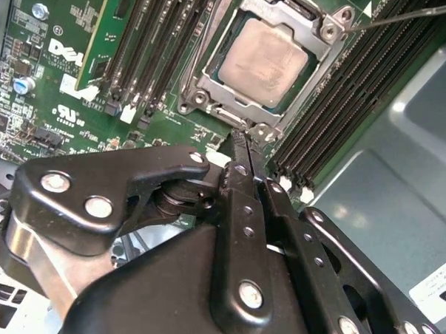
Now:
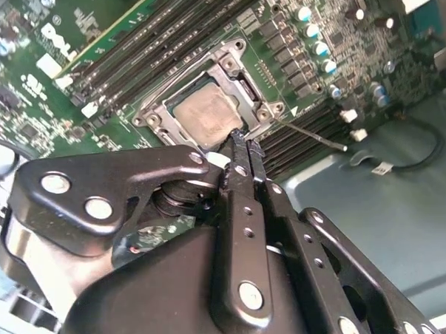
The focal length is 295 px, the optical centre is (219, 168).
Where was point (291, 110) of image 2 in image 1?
[364, 11]
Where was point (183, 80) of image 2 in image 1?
[216, 34]
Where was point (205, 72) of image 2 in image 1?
[238, 8]
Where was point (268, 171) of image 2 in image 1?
[359, 105]
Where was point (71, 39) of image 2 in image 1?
[80, 45]
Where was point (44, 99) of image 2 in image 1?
[82, 124]
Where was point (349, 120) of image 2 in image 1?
out of view
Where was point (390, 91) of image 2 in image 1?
out of view
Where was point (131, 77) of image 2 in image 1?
[157, 58]
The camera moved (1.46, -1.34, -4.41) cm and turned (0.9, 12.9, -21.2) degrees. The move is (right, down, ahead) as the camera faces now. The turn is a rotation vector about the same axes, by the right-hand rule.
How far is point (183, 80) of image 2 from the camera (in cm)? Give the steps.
Same point in image 1: (216, 34)
Lens distortion: small
Corrected for the turn = (216, 34) rotated by (-0.9, -12.9, 21.2) degrees = (199, 34)
Parallax in y = 34 - 80 = -46 px
Pixels from centre = 34 - 168 = -134 px
Depth = (focal length * move down - pixels from centre * move ahead) / parallax = (295 * (-1.34) - (-134) * (-4.41)) / (-46) = (-395.3 - 590.94) / (-46) = -986.24 / (-46) = 21.4 cm
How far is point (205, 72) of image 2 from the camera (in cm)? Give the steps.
Same point in image 1: (238, 8)
Lens distortion: small
Corrected for the turn = (238, 8) rotated by (-0.9, -12.9, 21.2) degrees = (228, 21)
Parallax in y = 21 - 72 = -51 px
Pixels from centre = 21 - 168 = -147 px
Depth = (focal length * move down - pixels from centre * move ahead) / parallax = (295 * (-1.34) - (-147) * (-4.41)) / (-51) = (-395.3 - 648.27) / (-51) = -1043.57 / (-51) = 20.5 cm
